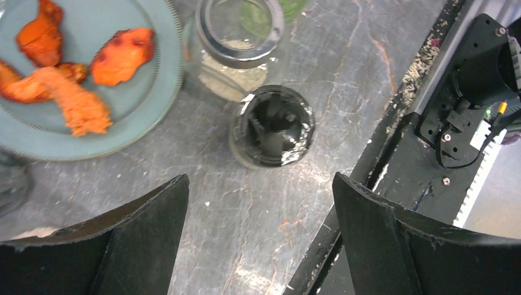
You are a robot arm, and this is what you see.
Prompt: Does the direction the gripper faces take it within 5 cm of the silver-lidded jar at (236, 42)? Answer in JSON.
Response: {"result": true}

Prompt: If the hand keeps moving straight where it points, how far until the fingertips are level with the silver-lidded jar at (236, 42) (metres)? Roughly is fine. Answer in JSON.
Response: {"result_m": 0.11}

